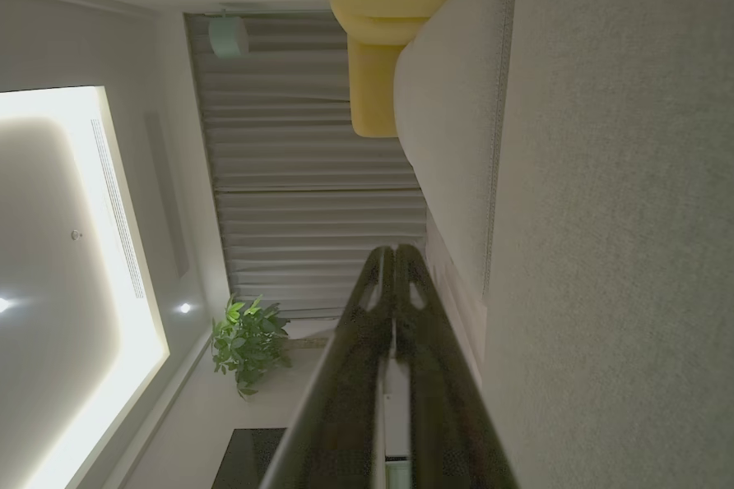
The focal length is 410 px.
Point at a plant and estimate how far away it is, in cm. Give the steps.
Pixel: (248, 339)
Opposite edges: (248, 308), (253, 393)
Size in pixels = √((253 − 248)² + (393 − 308)²) = 85 px
Real size ≈ 72.5 cm
Distance = focal length × real size / size in pixels = 410 × 72.5 / 85 = 349.7 cm
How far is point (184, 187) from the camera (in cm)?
377.9
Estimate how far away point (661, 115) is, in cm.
16.8
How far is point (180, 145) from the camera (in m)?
3.636
